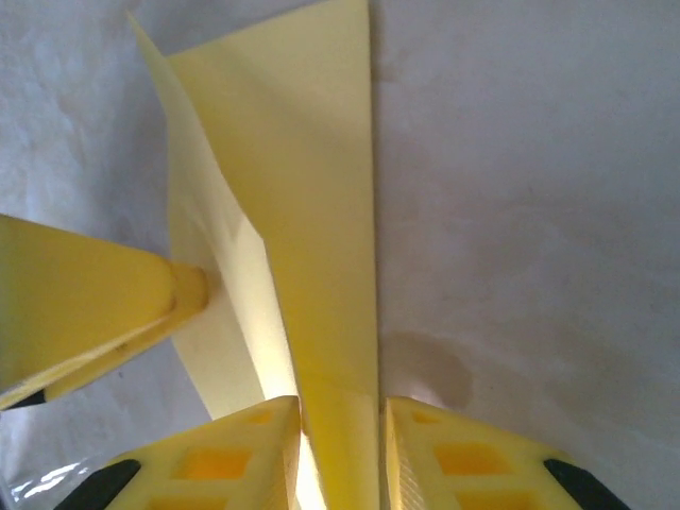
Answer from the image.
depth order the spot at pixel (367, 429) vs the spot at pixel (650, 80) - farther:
spot at pixel (367, 429)
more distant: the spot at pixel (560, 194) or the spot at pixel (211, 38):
spot at pixel (211, 38)
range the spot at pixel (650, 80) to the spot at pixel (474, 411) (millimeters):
75
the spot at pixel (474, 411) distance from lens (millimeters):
96
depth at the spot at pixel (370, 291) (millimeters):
111
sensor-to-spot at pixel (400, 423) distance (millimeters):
76
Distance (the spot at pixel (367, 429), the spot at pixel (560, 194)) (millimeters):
76
